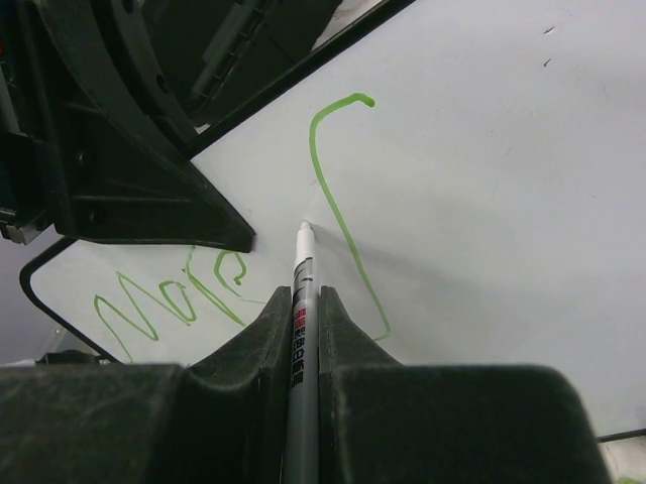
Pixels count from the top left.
From the camera's viewpoint, the farther of the surface at (485, 293) and the surface at (70, 126) is the surface at (485, 293).
The camera sees the surface at (567, 208) at a depth of 17.3 cm.
Along the camera's viewing axis, the surface at (27, 94) is 13.6 cm out.
